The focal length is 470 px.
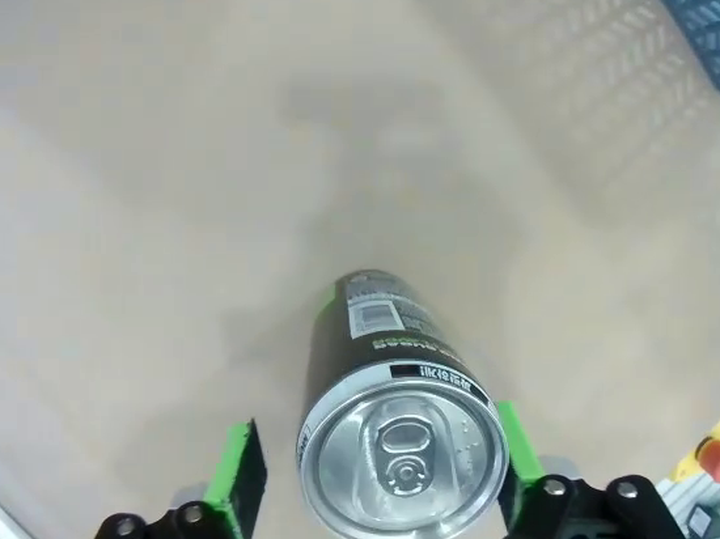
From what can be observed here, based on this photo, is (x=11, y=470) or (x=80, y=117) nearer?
(x=80, y=117)

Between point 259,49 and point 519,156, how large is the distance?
0.144 m

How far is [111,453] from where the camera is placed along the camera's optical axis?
0.250 m

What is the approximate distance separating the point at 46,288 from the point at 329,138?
0.590 feet

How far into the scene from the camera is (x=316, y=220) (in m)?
0.234

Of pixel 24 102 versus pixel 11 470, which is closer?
pixel 24 102

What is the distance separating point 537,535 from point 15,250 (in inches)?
11.25

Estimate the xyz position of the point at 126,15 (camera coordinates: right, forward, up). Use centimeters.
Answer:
(-12.5, 20.8, 13.9)

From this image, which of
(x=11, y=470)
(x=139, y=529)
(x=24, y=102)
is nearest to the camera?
(x=139, y=529)

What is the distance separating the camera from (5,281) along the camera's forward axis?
22.8 cm

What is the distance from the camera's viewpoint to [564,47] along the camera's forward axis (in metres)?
0.225

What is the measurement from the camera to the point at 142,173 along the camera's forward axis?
0.224m

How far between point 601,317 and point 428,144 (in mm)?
142

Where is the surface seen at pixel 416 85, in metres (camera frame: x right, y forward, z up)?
(0.028, 0.225, 0.093)

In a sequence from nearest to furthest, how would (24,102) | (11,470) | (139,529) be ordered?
(139,529)
(24,102)
(11,470)

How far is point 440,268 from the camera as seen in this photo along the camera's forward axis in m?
0.242

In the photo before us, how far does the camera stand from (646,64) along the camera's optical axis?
22.9 centimetres

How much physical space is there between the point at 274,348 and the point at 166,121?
13.2 centimetres

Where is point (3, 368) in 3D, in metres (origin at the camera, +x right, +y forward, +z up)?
(-0.227, 0.236, -0.059)

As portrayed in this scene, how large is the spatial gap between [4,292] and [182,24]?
18.6 cm

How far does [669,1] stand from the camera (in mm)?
216

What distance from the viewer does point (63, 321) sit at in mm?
234

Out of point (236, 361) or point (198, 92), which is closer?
point (198, 92)
